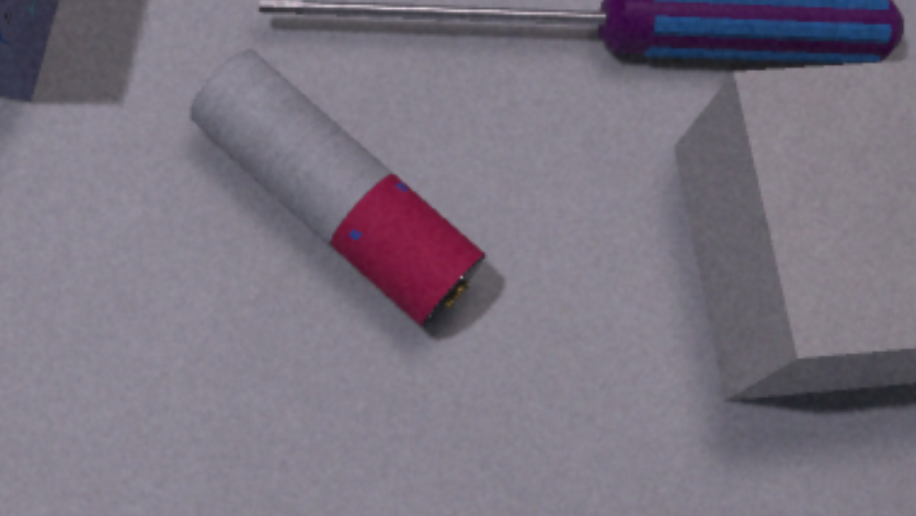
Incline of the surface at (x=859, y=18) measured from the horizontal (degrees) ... 8
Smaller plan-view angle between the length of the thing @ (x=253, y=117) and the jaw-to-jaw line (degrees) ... 42
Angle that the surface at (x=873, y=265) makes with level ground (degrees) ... 0
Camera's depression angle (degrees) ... 70
